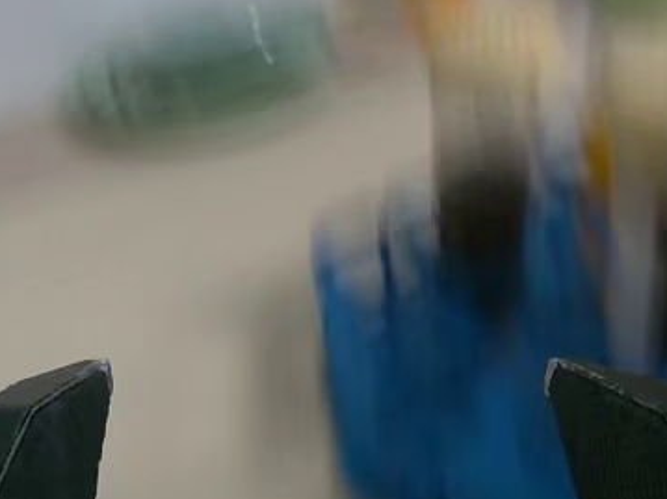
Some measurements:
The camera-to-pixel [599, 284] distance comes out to twenty-two centimetres.
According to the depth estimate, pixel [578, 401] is ten centimetres from the camera.
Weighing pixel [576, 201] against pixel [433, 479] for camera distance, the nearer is pixel [433, 479].
